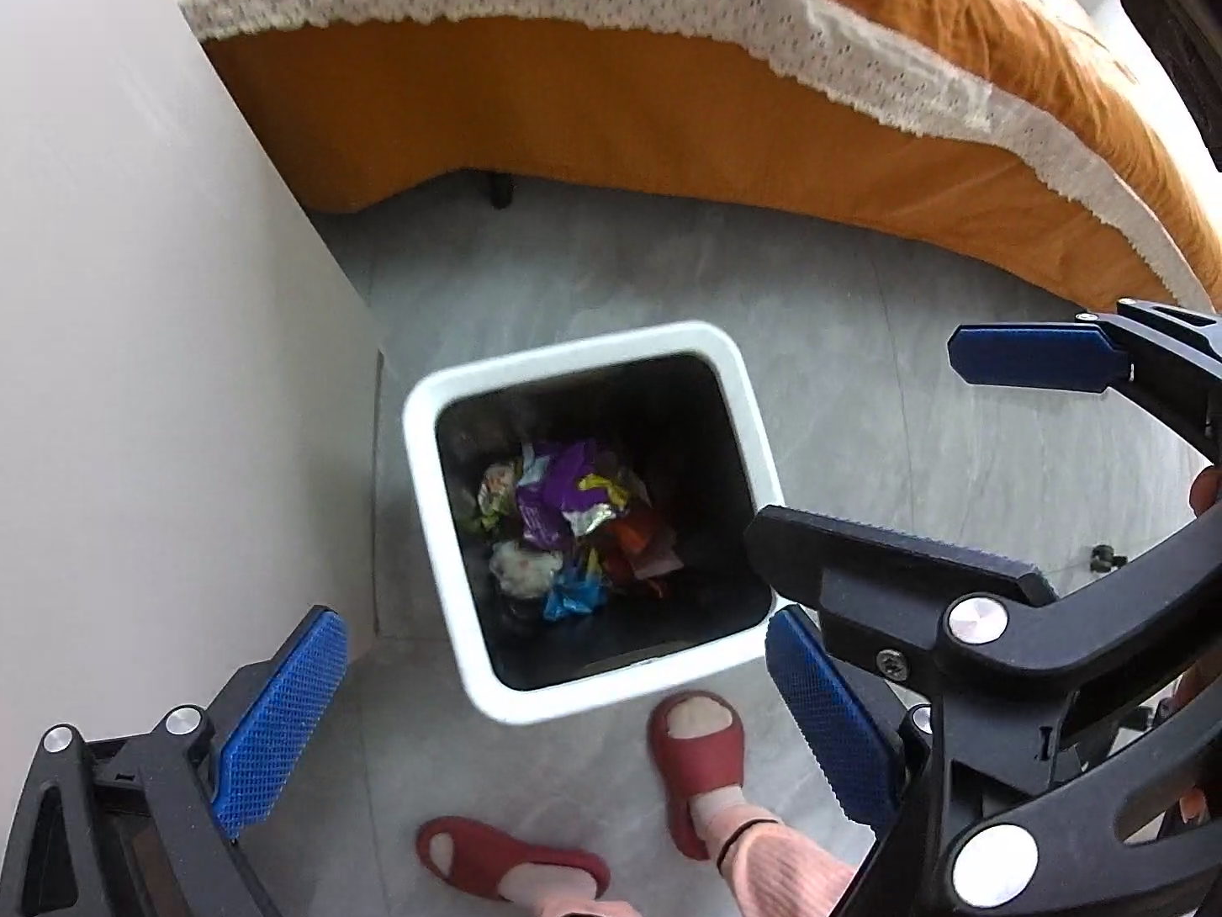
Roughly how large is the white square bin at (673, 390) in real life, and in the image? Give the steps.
Physical size ≈ 20.9 cm
Edge pixels: (562, 344), (645, 693)
Size in pixels = sqrt((645 - 562)^2 + (693 - 344)^2) = 359 px
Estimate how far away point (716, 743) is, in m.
0.51
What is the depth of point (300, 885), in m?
0.50
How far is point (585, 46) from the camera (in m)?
0.30
